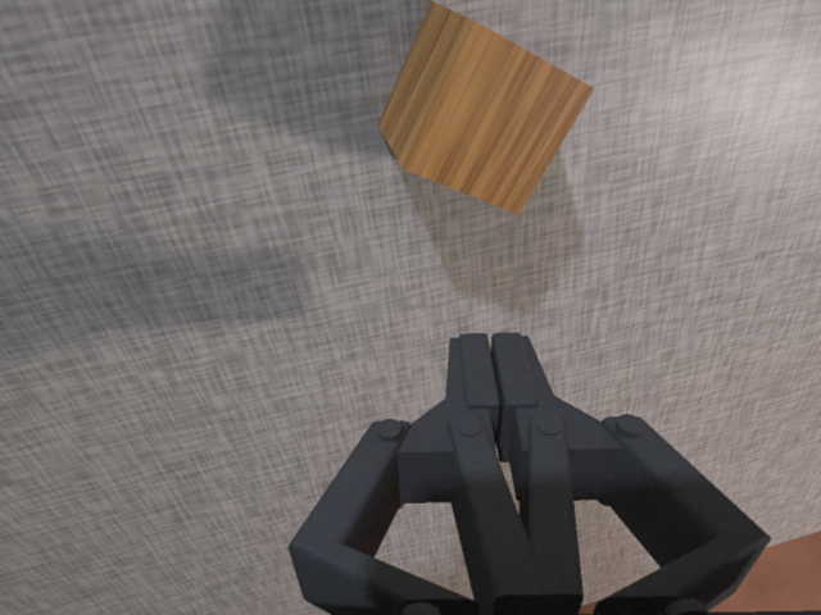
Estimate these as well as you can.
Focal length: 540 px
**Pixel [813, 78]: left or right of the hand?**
right

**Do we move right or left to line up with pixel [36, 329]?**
left

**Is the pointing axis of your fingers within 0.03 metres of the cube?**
no

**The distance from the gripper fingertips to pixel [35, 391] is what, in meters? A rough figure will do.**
0.12

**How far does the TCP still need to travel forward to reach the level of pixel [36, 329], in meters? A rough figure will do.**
0.01

